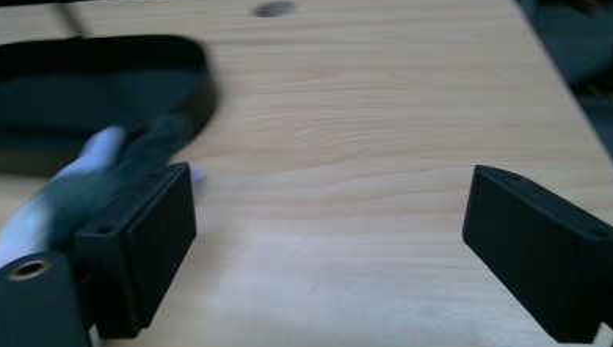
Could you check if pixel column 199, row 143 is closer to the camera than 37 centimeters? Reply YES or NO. YES
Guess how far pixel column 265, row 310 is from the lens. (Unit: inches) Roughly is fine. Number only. 6
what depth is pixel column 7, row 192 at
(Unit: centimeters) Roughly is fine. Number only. 22
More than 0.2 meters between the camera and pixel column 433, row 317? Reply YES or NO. NO
